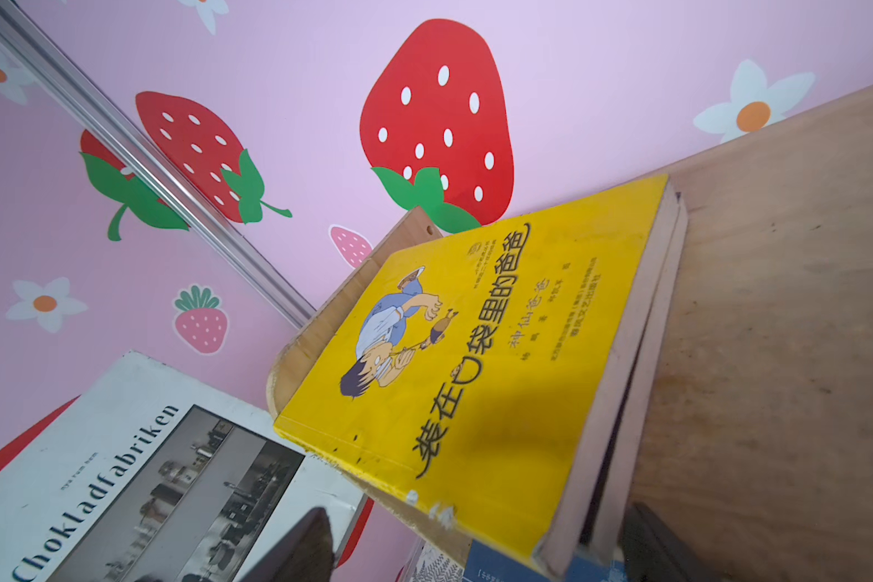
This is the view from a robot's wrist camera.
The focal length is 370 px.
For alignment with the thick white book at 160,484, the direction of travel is left.
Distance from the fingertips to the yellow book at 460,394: 5.1 cm.
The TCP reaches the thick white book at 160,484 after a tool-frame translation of 24.9 cm to the left, 15.7 cm down and 14.9 cm forward.
